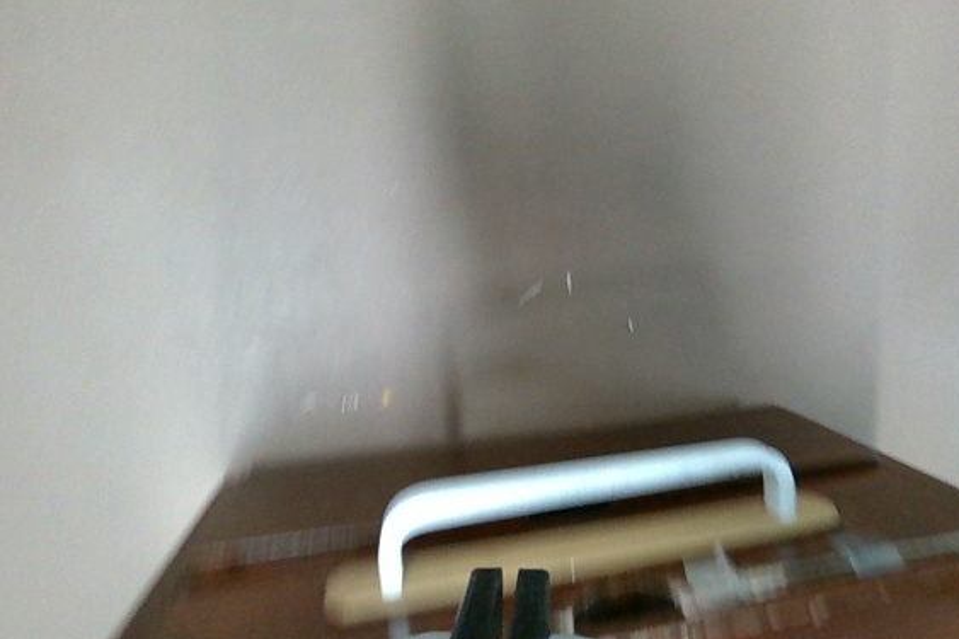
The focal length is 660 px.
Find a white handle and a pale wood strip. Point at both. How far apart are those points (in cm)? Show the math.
White handle: pixel (579, 481), depth: about 25.0 cm
Pale wood strip: pixel (562, 561), depth: about 24.7 cm
Gap in the image plane: about 3.0 cm
Depth gap = 25.0 - 24.7 = 0.3 cm
Total distance = sqrt(gap in the image plane^2 + depth gap^2) = sqrt(3.0^2 + 0.3^2) = 3.0 cm
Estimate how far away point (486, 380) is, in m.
0.39
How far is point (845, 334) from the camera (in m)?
0.44
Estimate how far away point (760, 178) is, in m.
0.40
